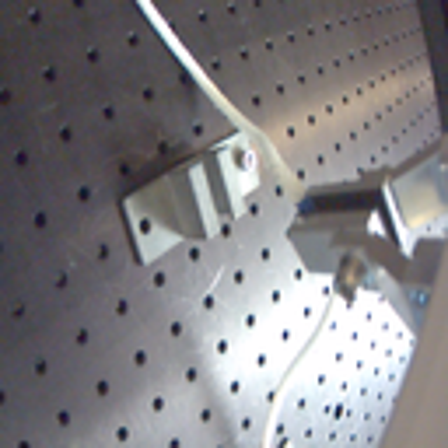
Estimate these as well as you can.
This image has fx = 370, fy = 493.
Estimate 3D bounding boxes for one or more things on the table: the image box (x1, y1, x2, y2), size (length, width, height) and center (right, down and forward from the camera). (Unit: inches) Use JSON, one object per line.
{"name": "silver metal bracket", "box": [122, 133, 259, 266], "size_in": [3.5, 1.2, 1.1], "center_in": [-0.3, -0.5, 7.9]}

